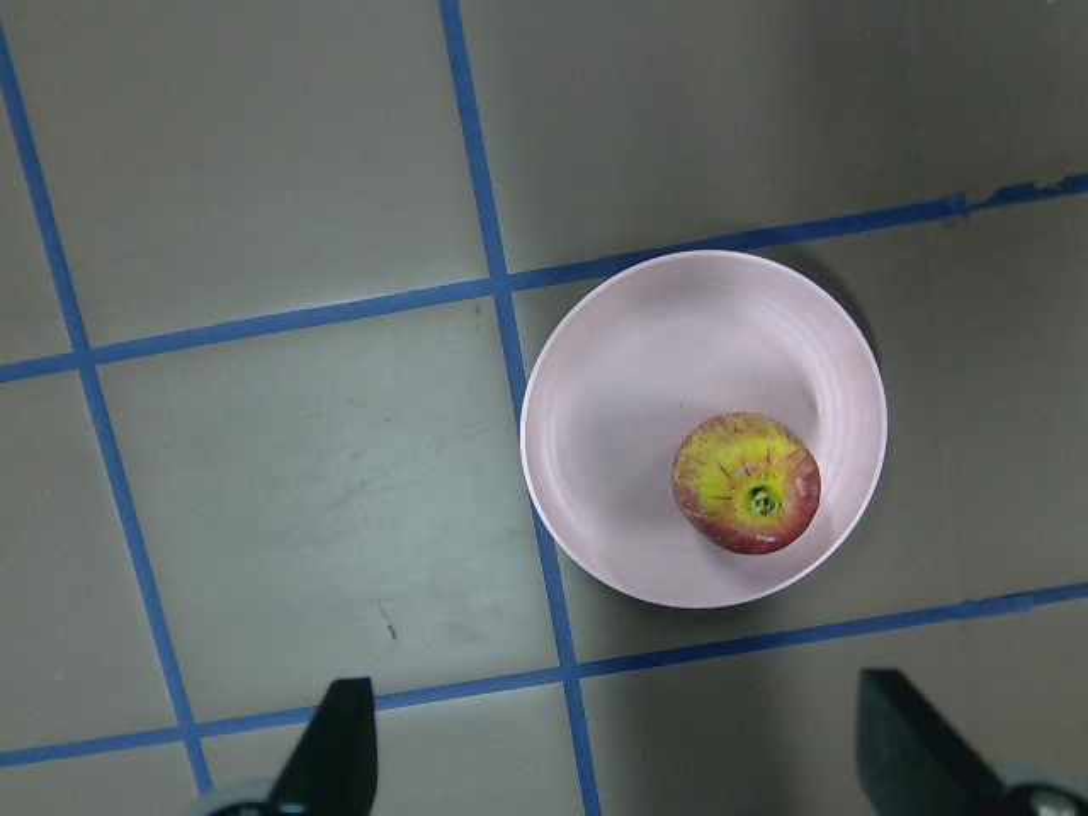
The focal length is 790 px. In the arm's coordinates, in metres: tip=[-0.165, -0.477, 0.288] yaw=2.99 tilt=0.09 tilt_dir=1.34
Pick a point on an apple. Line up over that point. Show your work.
Apple: pixel (745, 475)
Going straight down, the gripper lands at: (574, 414)
Offset right in the image ≈ 0.082 m
Offset up in the image ≈ -0.018 m
Image right, in the arm's axes = (cos(yaw), sin(yaw)) = (cos(2.99), sin(2.99)) = (-0.989, 0.151)
Image up, in the arm's axes = (-sin(yaw), cos(yaw)) = (-0.151, -0.989)
Move = offset right × image right + offset up × image up = 0.082 × (-0.989, 0.151) + (-0.018) × (-0.151, -0.989) = (-0.078, 0.030) m
New position = tip + move = (-0.165, -0.477) + (-0.078, 0.030) = (-0.243, -0.447) m
Length of the move = √((-0.078)² + 0.030²) = 0.084 m
Lined up before the move (within 0.02 m)? 0.084 ≥ 0.02, so no
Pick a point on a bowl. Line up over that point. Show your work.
Bowl: pixel (685, 339)
Going straight down, the gripper lands at: (574, 414)
Offset right in the image ≈ 0.063 m
Offset up in the image ≈ 0.042 m
Image right, in the arm's axes = (cos(yaw), sin(yaw)) = (cos(2.99), sin(2.99)) = (-0.989, 0.151)
Image up, in the arm's axes = (-sin(yaw), cos(yaw)) = (-0.151, -0.989)
Move = offset right × image right + offset up × image up = 0.063 × (-0.989, 0.151) + 0.042 × (-0.151, -0.989) = (-0.069, -0.032) m
New position = tip + move = (-0.165, -0.477) + (-0.069, -0.032) = (-0.234, -0.509) m
Length of the move = √((-0.069)² + (-0.032)²) = 0.076 m
Lined up before the move (within 0.02 m)? 0.076 ≥ 0.02, so no
